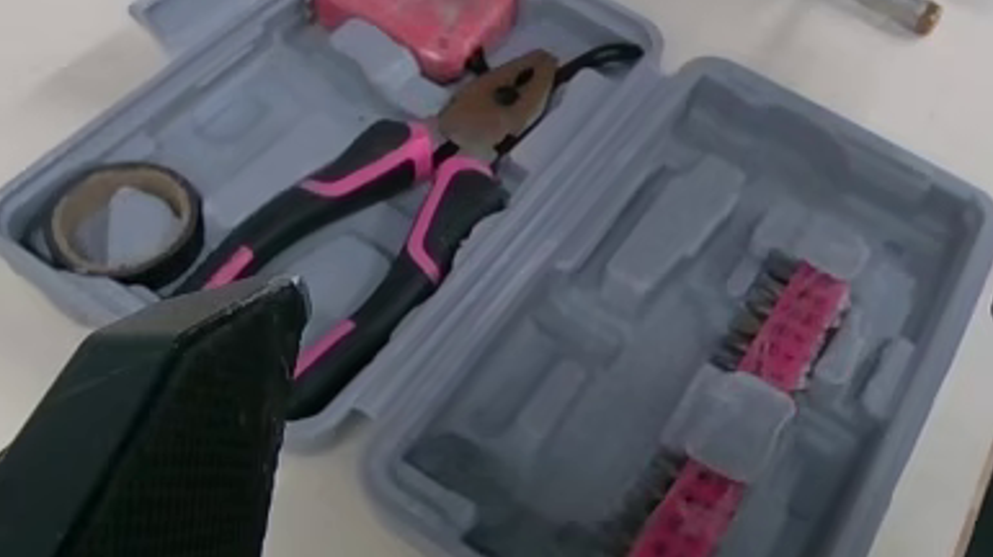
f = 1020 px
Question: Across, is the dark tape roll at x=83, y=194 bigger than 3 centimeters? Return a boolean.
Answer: True

